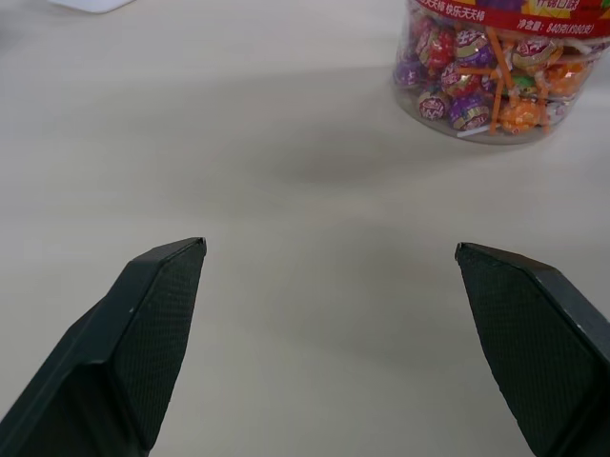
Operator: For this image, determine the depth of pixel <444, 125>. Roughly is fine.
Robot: 10 inches
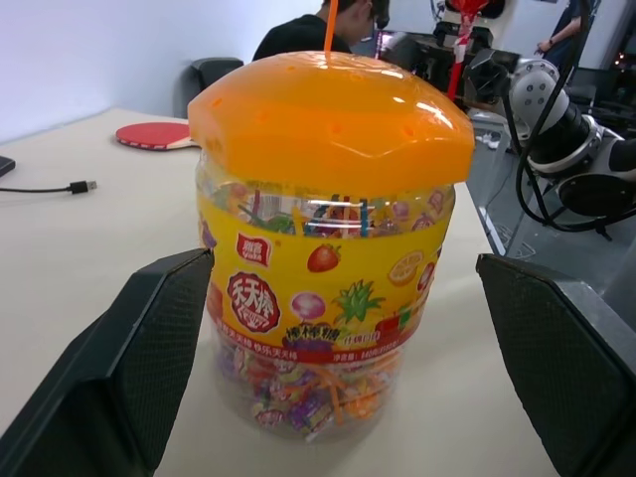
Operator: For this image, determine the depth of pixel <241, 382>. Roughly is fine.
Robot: 8 inches
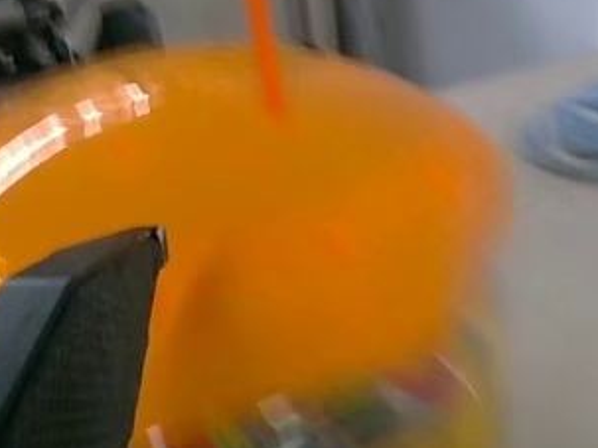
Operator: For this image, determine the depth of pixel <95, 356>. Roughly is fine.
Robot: 3 inches
